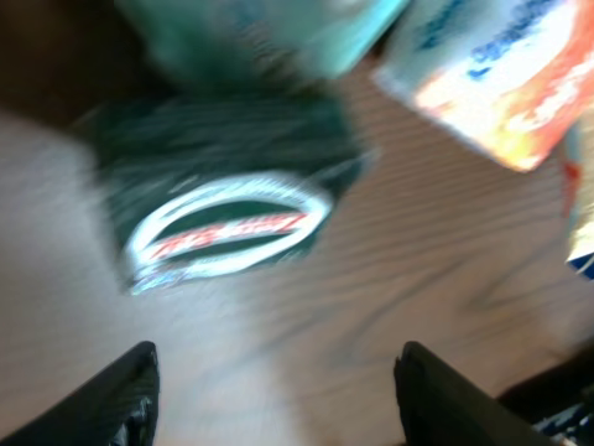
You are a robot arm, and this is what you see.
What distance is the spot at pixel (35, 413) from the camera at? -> 6.4 inches
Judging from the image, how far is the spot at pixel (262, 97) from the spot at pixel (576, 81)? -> 3.7 inches
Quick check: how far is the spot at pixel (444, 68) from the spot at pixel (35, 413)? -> 7.9 inches
